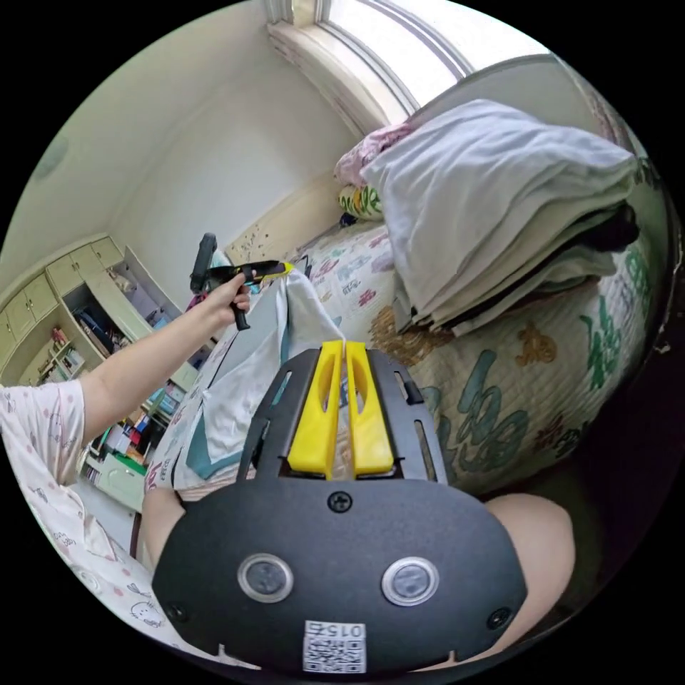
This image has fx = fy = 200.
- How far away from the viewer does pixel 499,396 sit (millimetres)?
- Its depth is about 232 millimetres.
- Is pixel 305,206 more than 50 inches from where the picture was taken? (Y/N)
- Y.
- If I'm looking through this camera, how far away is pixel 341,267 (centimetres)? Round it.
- It's about 100 centimetres away.
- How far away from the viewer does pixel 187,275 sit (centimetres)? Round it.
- Roughly 276 centimetres.
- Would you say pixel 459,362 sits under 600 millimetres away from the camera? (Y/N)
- Y.
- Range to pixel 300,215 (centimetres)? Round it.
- Around 251 centimetres.
